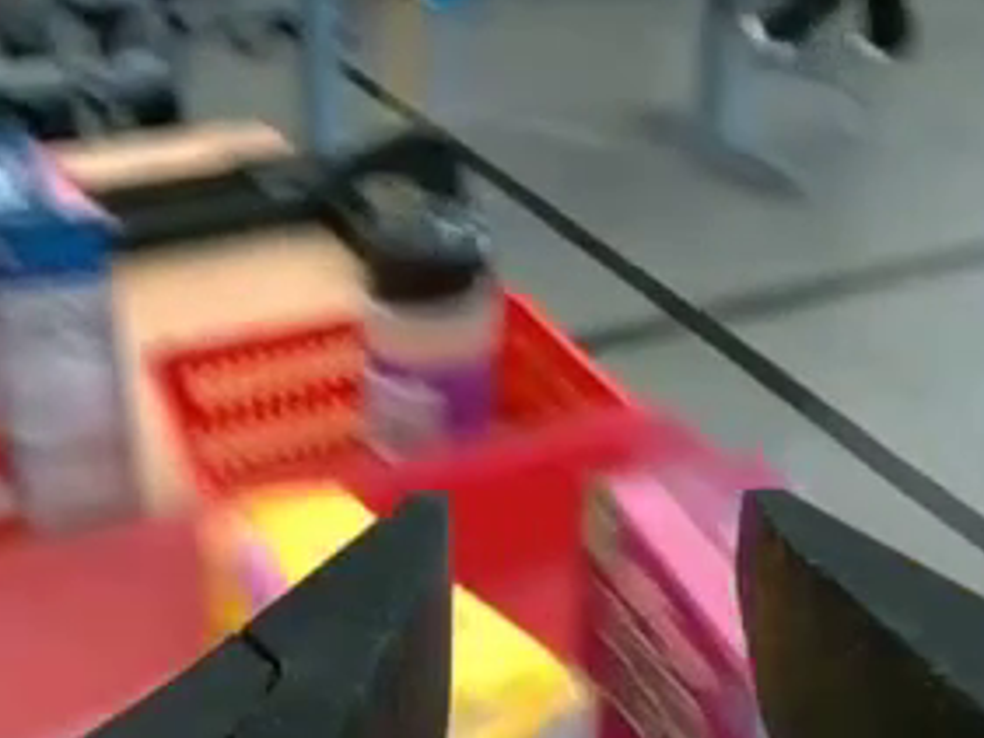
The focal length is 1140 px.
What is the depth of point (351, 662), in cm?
7.0
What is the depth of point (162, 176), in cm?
68.1
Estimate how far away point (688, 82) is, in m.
3.822
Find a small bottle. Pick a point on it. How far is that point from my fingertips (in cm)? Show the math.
Where the fingertips would meet: at (591, 533), depth ~ 10.9 cm
Small bottle: at (432, 285), depth ~ 37.6 cm
Ahead = object depth - fingertip depth = 37.6 - 10.9 = 26.7 cm
Right of the fingertips ~ -2.7 cm
Down from the fingertips ~ -3.7 cm
Total distance = sqrt(ahead**2 + right**2 + down**2) = sqrt(26.7**2 + (-2.7)**2 + (-3.7)**2) = 27.1 cm
